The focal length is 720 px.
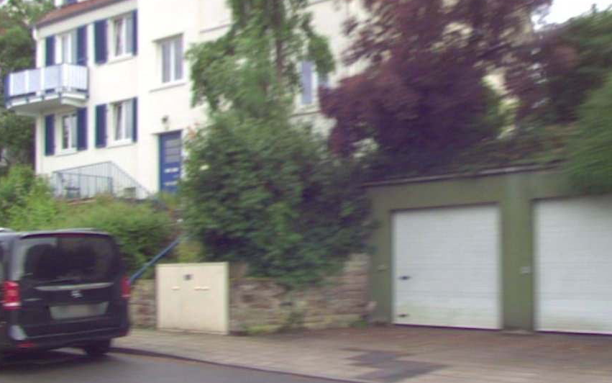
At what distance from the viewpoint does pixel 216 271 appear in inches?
507

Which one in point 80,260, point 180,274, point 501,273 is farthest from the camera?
point 180,274

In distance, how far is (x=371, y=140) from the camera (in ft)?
49.5

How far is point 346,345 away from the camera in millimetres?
10247

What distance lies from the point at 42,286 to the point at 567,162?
7.96 metres

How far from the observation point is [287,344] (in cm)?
1064

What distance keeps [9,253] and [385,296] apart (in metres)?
7.01

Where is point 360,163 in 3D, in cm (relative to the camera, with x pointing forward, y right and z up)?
(1530, 118, 57)

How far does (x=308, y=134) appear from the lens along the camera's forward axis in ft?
47.2

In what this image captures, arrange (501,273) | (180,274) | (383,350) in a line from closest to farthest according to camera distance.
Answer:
(383,350), (501,273), (180,274)

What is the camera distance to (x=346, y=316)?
13799 mm

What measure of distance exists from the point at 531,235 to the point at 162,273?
6.94 meters

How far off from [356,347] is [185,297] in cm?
451

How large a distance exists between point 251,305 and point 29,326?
3985mm

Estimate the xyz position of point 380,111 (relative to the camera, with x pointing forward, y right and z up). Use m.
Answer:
(12.91, 1.35, 1.39)

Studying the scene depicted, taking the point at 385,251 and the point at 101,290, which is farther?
the point at 385,251

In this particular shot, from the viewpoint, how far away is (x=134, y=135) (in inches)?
984

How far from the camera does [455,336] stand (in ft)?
35.7

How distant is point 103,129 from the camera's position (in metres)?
25.9

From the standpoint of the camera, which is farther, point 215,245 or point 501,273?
point 215,245

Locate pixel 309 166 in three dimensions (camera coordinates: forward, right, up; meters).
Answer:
(15.30, 0.09, 0.50)

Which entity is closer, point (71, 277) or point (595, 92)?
point (71, 277)

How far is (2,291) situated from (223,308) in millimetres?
4018
